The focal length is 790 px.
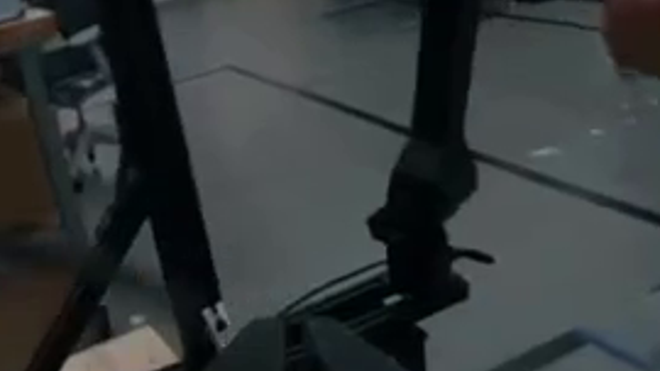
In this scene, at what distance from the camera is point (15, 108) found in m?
2.444

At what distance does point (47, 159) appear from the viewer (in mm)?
2382

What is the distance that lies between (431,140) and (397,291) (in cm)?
18.7

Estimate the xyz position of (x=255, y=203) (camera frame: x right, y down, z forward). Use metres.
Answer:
(-0.329, 0.080, 3.403)

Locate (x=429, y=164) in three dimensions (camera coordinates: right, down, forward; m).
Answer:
(0.090, -0.019, 0.763)

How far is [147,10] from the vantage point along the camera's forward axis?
1.948 ft

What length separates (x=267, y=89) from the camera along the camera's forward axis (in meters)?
5.108

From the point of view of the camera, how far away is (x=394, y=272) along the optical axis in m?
0.848

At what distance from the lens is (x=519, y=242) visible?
308.6 centimetres

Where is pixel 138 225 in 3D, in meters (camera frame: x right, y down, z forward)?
(-0.159, 0.033, 0.638)

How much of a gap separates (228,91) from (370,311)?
14.384 ft

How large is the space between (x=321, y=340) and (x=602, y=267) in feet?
9.576

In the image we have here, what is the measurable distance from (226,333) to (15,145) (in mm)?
1957

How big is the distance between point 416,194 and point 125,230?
29.0 centimetres

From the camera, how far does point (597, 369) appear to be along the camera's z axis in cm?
230.7

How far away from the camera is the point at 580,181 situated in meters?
3.472

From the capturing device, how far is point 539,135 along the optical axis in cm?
403.5
